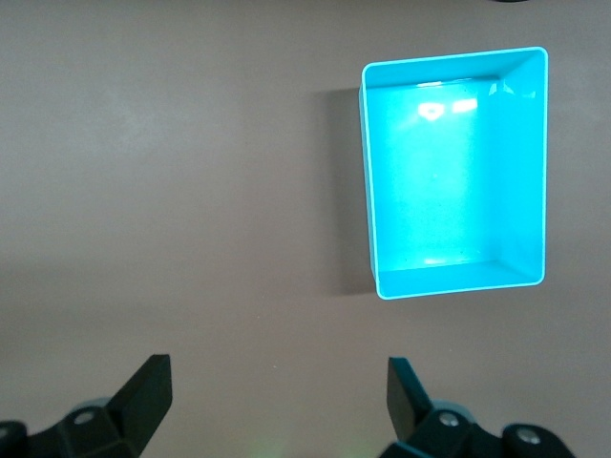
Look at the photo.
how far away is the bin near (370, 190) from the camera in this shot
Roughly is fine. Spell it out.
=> Fifty-one centimetres
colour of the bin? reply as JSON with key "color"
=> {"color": "bright blue"}
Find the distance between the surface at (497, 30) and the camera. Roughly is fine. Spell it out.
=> Fifty-six centimetres
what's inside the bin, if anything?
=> Nothing is inside the bin; it's empty.
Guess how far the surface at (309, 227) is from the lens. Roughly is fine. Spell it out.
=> Sixty-one centimetres
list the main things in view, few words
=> rectangular bin, two gripper fingers, plain surface
